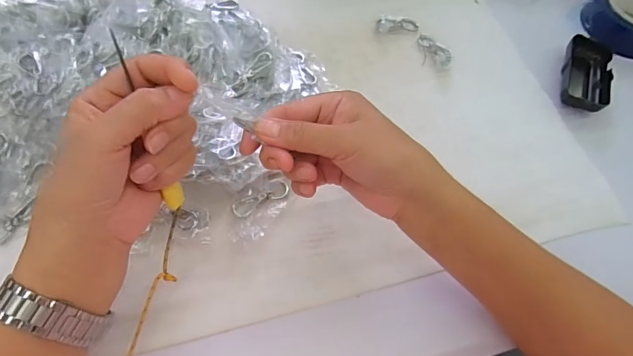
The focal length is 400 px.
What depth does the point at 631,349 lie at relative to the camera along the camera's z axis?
0.949 feet

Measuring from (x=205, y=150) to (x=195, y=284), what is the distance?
0.381ft

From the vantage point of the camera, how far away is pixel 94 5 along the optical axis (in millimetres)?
437

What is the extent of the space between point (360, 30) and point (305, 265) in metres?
0.300

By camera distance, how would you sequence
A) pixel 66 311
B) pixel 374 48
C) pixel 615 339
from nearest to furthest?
pixel 66 311, pixel 615 339, pixel 374 48

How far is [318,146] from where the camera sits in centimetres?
28.6

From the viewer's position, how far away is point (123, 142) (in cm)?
25.3

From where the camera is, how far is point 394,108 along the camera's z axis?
1.431ft

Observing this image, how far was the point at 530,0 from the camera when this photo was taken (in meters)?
0.557

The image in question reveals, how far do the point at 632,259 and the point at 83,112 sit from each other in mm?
546

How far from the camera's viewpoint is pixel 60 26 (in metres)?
0.415

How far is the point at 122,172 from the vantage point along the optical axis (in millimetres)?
264

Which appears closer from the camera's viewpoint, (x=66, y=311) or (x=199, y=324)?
(x=66, y=311)

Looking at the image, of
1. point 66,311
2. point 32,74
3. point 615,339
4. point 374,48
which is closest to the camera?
point 66,311

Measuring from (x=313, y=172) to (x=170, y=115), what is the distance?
107mm

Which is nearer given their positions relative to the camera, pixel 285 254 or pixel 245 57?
pixel 285 254

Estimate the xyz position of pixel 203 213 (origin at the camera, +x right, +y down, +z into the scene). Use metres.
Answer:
(-0.101, 0.032, 0.360)

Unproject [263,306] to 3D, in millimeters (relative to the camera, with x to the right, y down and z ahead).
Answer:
(-44, 108, 342)

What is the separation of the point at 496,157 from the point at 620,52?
253 mm

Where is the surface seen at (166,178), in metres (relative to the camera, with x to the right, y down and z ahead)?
(-0.108, 0.000, 0.292)

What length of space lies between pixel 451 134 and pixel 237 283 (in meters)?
0.268

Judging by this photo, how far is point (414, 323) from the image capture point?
0.338 m

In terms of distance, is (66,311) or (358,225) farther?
(358,225)
